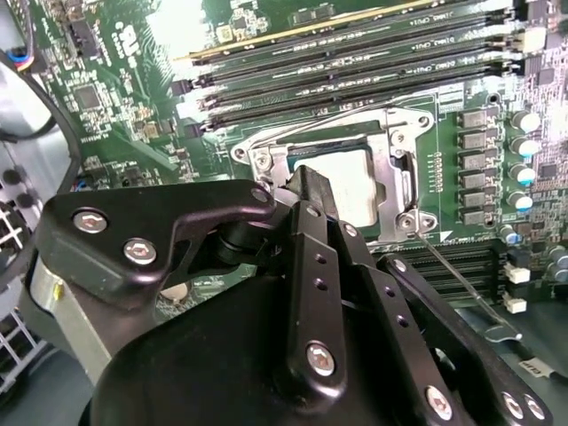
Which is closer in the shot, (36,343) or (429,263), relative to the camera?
(429,263)

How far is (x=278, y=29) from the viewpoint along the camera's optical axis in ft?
0.525

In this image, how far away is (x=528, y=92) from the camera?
0.525 ft

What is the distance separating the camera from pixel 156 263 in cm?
7.1

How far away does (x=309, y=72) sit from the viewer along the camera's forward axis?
165mm

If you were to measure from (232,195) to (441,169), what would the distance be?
0.404 ft

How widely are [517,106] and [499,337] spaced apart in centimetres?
12.2

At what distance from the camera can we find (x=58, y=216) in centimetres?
6.9

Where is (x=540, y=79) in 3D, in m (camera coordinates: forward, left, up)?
(0.156, -0.116, 0.059)

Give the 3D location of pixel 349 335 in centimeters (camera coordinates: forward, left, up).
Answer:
(8.2, -1.5, -2.9)

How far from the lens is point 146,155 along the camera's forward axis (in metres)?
0.196

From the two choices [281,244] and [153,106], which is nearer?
[281,244]

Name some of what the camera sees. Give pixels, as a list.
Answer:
- thin socket lever [468,287]

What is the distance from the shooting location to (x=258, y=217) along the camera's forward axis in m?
0.107

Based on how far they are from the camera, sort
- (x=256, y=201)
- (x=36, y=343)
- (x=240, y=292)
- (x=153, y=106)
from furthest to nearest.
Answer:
(x=36, y=343) → (x=153, y=106) → (x=256, y=201) → (x=240, y=292)

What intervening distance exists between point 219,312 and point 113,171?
16.3 centimetres

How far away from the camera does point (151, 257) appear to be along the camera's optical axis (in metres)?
0.071

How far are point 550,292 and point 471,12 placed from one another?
16.2 centimetres
